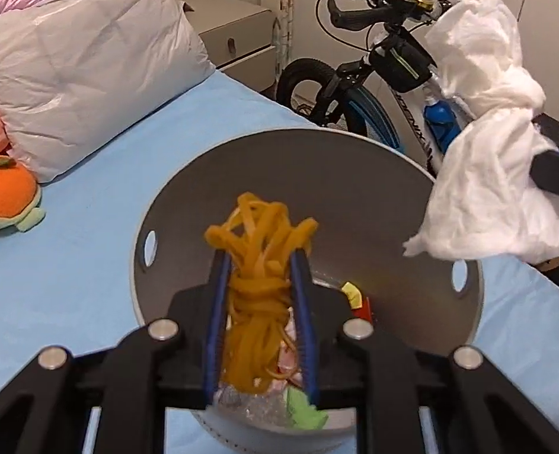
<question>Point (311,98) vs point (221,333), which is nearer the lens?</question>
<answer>point (221,333)</answer>
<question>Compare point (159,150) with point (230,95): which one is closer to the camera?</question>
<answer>point (159,150)</answer>
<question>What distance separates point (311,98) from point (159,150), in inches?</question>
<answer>25.9</answer>
